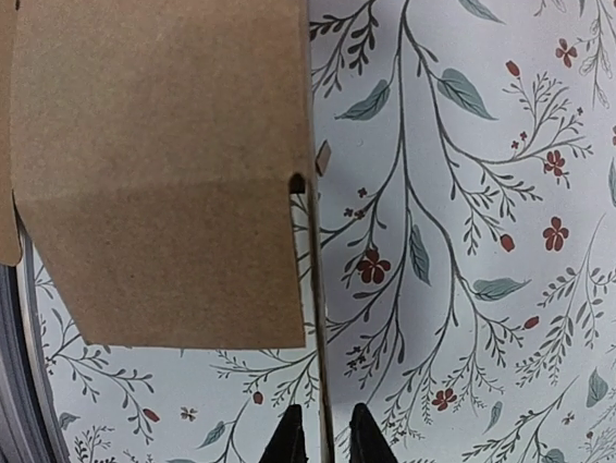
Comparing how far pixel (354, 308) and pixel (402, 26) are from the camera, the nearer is pixel (402, 26).
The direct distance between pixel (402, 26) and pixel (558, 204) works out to 11.4 cm.
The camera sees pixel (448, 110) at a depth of 15.0 cm.
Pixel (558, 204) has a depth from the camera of 15.5 cm.
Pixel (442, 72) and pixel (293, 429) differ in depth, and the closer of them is pixel (293, 429).
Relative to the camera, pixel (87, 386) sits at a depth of 18.8 cm.
